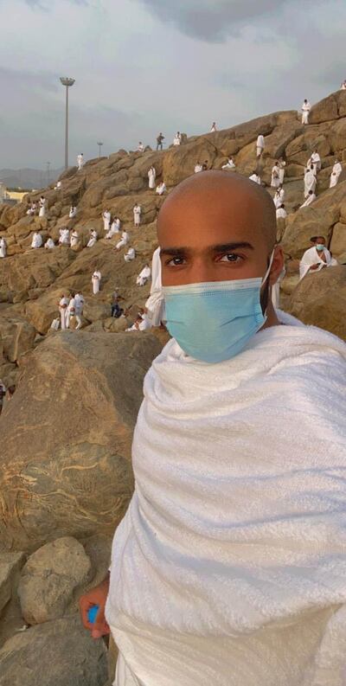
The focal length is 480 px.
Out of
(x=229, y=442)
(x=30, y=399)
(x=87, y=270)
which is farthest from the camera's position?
(x=87, y=270)

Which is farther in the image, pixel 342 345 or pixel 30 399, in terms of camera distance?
pixel 30 399

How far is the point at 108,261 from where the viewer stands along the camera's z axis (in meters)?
24.4

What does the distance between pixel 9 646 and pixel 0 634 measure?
279mm

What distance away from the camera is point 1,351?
1577 cm

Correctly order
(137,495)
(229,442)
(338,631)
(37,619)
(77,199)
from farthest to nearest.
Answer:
1. (77,199)
2. (37,619)
3. (137,495)
4. (229,442)
5. (338,631)

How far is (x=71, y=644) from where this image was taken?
6.97ft

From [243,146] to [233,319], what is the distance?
30.3 m

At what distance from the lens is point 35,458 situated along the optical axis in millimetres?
2885

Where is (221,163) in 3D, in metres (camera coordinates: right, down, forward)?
(2.89, -10.64, 28.17)

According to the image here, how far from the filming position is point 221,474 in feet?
3.48

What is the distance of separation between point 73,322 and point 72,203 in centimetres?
1676

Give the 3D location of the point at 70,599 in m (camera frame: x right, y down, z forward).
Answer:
(-0.54, 1.35, 2.51)

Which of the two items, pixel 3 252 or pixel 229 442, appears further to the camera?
pixel 3 252

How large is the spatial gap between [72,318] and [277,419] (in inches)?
724

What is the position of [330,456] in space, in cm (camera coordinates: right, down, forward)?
(31, 22, 94)

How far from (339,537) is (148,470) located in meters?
0.50

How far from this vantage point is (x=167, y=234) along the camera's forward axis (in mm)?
1174

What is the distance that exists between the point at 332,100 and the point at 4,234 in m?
22.1

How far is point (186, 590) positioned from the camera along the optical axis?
1023mm

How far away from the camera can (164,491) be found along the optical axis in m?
1.15

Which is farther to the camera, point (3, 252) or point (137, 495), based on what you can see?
point (3, 252)

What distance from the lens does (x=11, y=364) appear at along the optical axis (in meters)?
15.8
